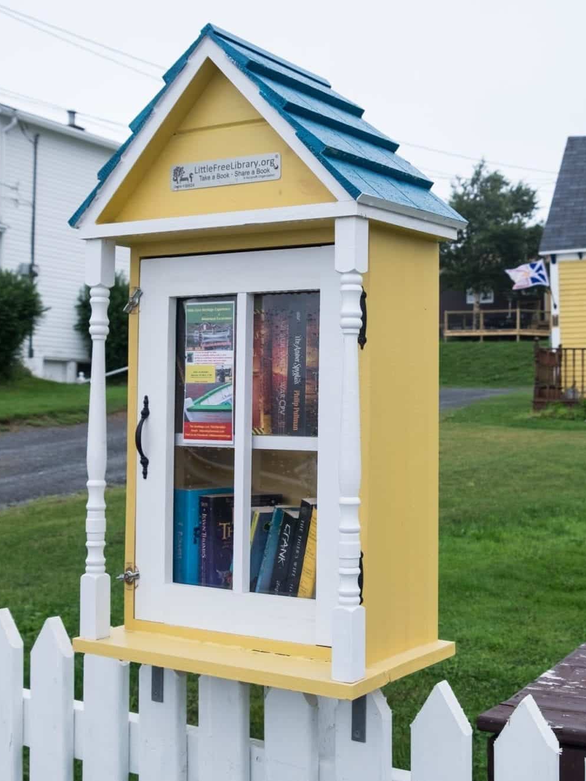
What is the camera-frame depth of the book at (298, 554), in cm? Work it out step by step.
Opposite edges: (306, 500), (296, 596)
Physical size across the line of sight ≈ 25.0 cm
Size in pixels = √((306 − 296)² + (596 − 500)²) = 97 px
Focal length ≈ 980 px
Depth = focal length × physical size / size in pixels = 980 × 25.0 / 97 = 252.6 cm
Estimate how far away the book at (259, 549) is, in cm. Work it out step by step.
Opposite edges: (265, 507), (249, 590)
Physical size across the line of sight ≈ 22.5 cm
Size in pixels = √((265 − 249)² + (590 − 507)²) = 85 px
Depth = focal length × physical size / size in pixels = 980 × 22.5 / 85 = 259.4 cm
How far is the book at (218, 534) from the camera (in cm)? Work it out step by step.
Opposite edges: (216, 493), (216, 587)
Physical size across the line of sight ≈ 26.0 cm
Size in pixels = 587 − 493 = 94 px
Depth = focal length × physical size / size in pixels = 980 × 26.0 / 94 = 271.1 cm
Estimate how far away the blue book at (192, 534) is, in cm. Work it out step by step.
Opposite edges: (201, 487), (199, 584)
Physical size across the line of sight ≈ 27.0 cm
Size in pixels = √((201 − 199)² + (584 − 487)²) = 97 px
Depth = focal length × physical size / size in pixels = 980 × 27.0 / 97 = 272.8 cm
